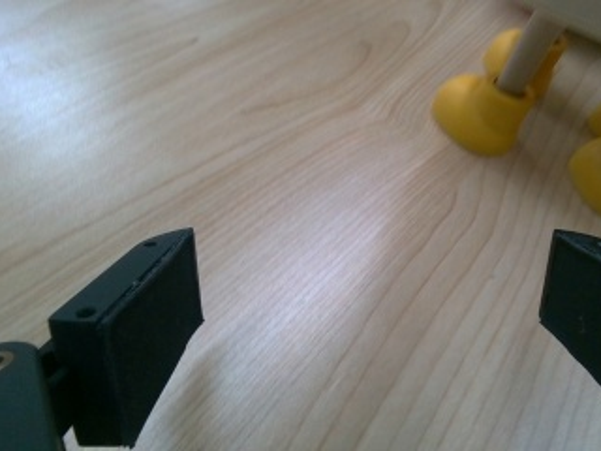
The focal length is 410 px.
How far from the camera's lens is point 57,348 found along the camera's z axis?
0.064 meters

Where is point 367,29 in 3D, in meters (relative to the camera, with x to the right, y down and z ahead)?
(0.041, -0.119, 0.244)

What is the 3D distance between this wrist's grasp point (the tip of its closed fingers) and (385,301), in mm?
33

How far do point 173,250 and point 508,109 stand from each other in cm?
15.4

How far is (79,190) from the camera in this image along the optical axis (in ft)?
0.498

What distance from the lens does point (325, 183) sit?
16.6 centimetres

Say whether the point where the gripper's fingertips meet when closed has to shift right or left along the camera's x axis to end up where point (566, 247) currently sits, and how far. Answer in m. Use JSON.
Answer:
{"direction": "right", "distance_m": 0.039}

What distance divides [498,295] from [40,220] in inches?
6.35

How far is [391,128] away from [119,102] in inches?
4.78

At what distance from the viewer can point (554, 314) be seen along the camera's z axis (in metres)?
0.089

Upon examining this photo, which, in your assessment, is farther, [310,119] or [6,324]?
[310,119]

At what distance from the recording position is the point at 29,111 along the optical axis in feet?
0.564

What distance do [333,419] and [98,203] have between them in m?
0.108

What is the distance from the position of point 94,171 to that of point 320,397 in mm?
114

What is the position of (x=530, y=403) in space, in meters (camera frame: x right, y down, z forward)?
(0.072, 0.056, 0.122)

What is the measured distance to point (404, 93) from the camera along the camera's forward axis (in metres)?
0.209

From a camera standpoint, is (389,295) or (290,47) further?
(290,47)

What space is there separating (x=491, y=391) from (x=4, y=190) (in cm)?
17.6

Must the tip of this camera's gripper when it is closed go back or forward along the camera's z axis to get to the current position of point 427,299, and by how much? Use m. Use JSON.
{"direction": "forward", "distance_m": 0.027}

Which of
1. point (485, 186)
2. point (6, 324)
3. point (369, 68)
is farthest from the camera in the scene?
point (369, 68)

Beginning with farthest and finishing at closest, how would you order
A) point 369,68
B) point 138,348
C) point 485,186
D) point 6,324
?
point 369,68, point 485,186, point 6,324, point 138,348

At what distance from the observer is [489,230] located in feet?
0.528

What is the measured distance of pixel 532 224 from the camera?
0.543ft

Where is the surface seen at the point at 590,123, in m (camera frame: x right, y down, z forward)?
(0.160, -0.057, 0.211)

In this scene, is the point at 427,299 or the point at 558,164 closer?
the point at 427,299

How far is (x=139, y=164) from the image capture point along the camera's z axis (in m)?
0.162

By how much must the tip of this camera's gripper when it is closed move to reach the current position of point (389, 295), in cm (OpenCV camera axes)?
(1.2, 1.7, 2.7)
